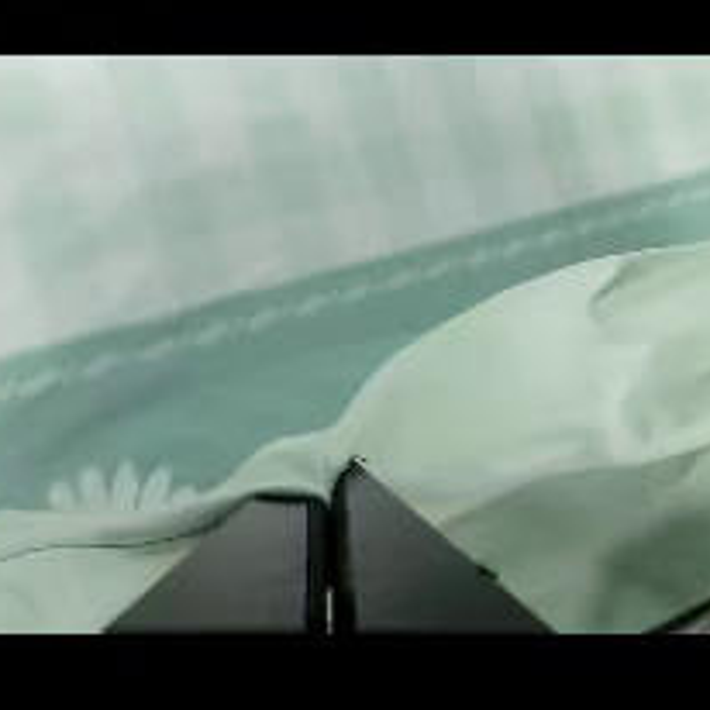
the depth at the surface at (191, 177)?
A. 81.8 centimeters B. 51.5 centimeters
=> B. 51.5 centimeters
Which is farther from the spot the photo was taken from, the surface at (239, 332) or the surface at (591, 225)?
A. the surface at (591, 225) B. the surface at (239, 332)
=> A. the surface at (591, 225)
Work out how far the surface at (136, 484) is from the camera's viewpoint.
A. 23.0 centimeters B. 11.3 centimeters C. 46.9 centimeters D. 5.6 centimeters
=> C. 46.9 centimeters
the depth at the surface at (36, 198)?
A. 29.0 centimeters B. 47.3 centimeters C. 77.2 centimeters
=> B. 47.3 centimeters
